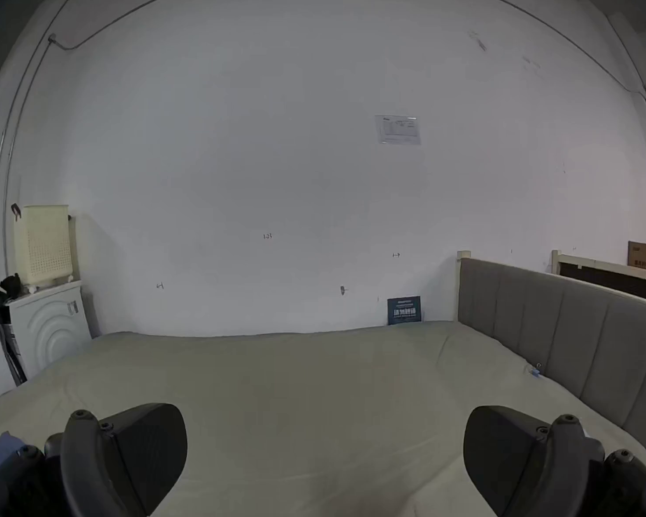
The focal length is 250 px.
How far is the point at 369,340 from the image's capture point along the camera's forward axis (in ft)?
3.212

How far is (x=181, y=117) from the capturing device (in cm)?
109.1

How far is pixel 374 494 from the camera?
29.2cm

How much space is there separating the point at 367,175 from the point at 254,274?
718mm

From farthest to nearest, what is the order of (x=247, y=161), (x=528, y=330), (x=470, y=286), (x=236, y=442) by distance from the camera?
(x=247, y=161), (x=470, y=286), (x=528, y=330), (x=236, y=442)

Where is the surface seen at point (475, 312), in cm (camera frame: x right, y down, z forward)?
(66.2, 21.8, 93.1)

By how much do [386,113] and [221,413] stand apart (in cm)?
140.8

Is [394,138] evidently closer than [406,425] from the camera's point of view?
No

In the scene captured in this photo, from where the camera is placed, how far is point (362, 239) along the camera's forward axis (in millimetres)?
1165

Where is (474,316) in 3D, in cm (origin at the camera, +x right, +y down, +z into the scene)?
(66.2, 23.9, 93.4)

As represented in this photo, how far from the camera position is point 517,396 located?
0.438 metres

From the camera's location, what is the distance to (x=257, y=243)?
1.157 meters

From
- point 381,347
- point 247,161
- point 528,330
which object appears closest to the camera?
point 528,330

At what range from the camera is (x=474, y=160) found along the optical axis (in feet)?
3.721

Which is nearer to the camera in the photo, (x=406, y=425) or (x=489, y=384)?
(x=406, y=425)

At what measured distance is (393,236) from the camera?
3.823 ft

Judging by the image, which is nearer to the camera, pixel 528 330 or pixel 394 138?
pixel 528 330

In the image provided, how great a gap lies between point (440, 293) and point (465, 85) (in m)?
1.231

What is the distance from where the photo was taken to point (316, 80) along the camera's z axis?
1.089 meters

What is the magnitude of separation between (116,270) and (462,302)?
1898 millimetres

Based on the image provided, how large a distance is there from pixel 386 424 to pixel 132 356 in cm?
107.6

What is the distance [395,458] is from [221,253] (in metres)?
1.098

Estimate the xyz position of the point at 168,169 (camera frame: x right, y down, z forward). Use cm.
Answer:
(-80.8, -48.6, 111.4)
